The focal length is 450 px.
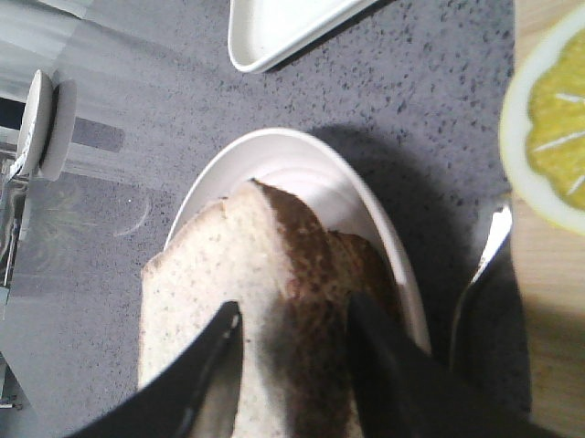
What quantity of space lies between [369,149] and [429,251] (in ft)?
0.172

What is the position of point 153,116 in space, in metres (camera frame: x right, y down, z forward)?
(-0.119, -0.080, 0.393)

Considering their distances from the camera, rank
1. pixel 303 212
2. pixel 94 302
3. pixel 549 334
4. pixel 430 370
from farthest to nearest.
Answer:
pixel 94 302, pixel 303 212, pixel 549 334, pixel 430 370

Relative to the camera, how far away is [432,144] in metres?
0.160

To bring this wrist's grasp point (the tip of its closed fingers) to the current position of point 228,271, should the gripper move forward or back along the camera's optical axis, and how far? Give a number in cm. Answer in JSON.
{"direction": "forward", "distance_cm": 3.0}

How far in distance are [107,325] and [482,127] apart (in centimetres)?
33.8

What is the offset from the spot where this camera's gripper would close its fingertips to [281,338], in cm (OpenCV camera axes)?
(-0.5, 0.2, 0.1)

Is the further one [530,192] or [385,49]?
[385,49]

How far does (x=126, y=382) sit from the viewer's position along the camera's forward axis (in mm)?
317

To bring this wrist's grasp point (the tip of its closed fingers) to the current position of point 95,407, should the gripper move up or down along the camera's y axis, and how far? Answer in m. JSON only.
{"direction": "down", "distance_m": 0.125}

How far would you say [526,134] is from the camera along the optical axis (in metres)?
0.116

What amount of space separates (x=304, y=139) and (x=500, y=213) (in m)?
0.072

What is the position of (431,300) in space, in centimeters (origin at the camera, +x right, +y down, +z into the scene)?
(4.5, 2.9, 14.3)

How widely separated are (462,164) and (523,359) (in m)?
0.062

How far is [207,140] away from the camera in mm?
298

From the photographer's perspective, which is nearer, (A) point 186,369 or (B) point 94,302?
(A) point 186,369

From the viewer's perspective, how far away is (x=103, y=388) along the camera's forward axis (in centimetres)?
35.2

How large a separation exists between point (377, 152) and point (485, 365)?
0.087 metres

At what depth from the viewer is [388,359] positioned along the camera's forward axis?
83 millimetres

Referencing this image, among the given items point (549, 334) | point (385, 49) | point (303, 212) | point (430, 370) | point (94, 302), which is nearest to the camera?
point (430, 370)

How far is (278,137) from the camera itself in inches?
7.32

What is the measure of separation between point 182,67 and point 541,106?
0.301 meters

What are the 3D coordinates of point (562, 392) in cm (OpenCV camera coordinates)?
(6.1, 4.1, 10.1)

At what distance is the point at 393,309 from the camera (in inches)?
5.26

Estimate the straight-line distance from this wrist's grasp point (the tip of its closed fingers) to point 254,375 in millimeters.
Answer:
19

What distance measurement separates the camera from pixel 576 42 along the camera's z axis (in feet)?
0.364

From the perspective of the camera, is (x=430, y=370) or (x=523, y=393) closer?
(x=430, y=370)
